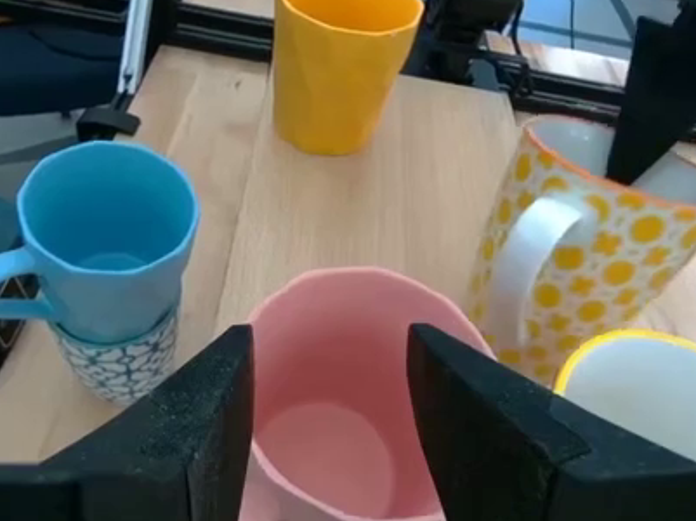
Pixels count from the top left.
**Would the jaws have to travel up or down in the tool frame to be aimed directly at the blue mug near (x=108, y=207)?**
down

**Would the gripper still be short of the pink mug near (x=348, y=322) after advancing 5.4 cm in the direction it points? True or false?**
true

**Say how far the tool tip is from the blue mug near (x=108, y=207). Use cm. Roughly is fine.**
25 cm

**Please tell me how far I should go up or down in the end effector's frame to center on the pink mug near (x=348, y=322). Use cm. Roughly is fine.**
down by 4 cm

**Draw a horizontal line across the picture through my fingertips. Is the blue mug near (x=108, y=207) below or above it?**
above

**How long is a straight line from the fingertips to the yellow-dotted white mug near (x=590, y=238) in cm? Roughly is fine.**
16 cm

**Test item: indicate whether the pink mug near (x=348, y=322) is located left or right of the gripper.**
right

